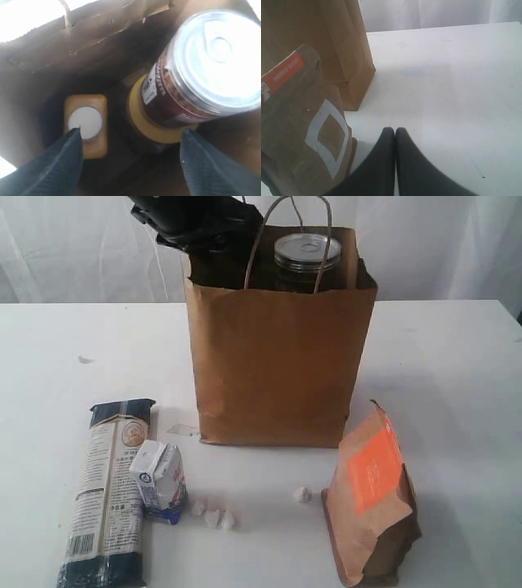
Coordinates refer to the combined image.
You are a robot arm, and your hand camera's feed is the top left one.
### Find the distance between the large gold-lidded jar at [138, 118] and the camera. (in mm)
231 mm

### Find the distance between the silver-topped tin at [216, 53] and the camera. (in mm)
133 mm

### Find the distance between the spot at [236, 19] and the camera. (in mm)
140 mm

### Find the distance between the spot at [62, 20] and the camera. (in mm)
132 mm

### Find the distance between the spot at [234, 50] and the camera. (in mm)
135 mm

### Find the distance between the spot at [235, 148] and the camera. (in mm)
186 mm

